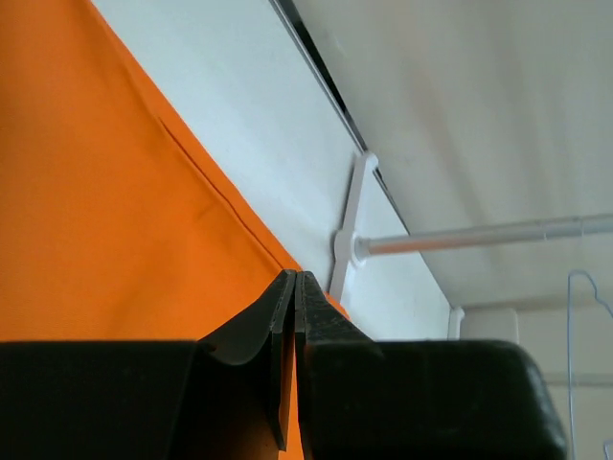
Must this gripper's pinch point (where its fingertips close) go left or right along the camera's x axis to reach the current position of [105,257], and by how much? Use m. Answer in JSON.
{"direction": "left", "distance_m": 0.138}

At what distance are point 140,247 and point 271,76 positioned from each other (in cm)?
28.8

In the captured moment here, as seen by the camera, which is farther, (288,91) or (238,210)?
(288,91)

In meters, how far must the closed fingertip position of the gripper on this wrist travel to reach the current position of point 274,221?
0.283

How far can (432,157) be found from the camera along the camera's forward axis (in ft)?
2.259

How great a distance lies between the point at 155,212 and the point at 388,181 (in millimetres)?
543

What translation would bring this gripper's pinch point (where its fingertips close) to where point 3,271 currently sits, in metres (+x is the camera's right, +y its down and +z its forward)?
(-0.172, 0.005, 0.067)

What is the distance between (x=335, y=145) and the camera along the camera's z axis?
1.894ft

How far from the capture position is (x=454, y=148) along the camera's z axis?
66.2cm

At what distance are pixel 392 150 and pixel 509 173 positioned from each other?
0.705ft

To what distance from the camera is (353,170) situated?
2.007 feet

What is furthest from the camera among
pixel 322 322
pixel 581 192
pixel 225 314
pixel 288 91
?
pixel 581 192

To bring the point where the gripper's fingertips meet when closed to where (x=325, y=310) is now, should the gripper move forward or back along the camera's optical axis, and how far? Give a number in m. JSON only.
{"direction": "back", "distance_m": 0.052}

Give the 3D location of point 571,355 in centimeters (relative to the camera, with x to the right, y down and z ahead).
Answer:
(59.3, 27.0, 83.9)

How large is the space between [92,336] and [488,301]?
0.976 m

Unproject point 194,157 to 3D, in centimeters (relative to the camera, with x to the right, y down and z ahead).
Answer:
(-10.4, -7.1, 34.0)

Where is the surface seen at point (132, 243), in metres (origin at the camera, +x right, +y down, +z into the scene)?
(-0.132, 0.006, 0.279)

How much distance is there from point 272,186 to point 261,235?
0.067 metres

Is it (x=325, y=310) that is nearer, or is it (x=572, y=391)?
(x=325, y=310)

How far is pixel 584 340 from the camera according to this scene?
0.855 m

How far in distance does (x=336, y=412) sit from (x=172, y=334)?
298 millimetres

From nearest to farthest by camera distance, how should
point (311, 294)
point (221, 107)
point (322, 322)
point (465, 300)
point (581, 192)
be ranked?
1. point (322, 322)
2. point (311, 294)
3. point (221, 107)
4. point (581, 192)
5. point (465, 300)

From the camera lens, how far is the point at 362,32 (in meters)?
0.547

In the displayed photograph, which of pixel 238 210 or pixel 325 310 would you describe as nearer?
pixel 325 310

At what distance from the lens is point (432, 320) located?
2.750 ft

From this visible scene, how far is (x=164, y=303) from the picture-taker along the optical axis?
295 millimetres

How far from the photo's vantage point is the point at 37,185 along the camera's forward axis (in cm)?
23.4
